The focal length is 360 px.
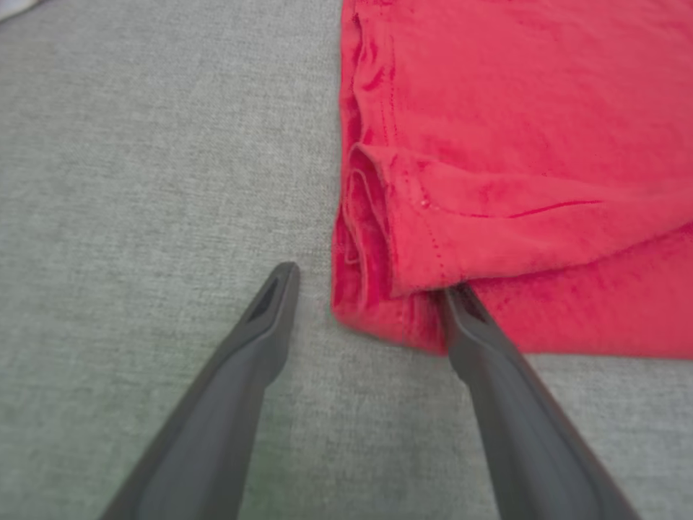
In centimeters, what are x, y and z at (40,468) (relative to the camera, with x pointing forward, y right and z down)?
(8.8, -7.4, 5.0)

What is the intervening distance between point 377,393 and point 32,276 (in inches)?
4.07

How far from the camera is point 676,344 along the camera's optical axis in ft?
0.316

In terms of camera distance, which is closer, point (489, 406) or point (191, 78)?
point (489, 406)

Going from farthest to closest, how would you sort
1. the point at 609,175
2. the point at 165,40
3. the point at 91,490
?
the point at 165,40 → the point at 609,175 → the point at 91,490

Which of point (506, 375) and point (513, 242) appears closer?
point (506, 375)

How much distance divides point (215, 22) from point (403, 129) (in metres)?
0.100

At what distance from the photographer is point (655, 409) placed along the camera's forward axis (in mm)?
92

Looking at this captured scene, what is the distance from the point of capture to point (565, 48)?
0.511ft

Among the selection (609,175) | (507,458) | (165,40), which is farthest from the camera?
(165,40)

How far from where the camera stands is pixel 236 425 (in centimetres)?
6.6

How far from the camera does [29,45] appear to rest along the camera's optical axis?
14.5 cm

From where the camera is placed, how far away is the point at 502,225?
0.312ft

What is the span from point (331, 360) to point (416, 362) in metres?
0.023

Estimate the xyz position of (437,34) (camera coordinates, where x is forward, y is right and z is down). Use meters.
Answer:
(0.154, 0.042, -0.104)

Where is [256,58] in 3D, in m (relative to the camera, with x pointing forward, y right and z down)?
(0.143, -0.037, -0.082)

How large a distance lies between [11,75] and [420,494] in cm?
20.3

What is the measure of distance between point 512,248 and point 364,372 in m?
0.052

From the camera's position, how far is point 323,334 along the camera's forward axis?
99 mm

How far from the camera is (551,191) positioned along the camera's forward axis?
107 millimetres

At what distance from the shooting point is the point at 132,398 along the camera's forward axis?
0.306 feet

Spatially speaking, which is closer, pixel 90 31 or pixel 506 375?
pixel 506 375
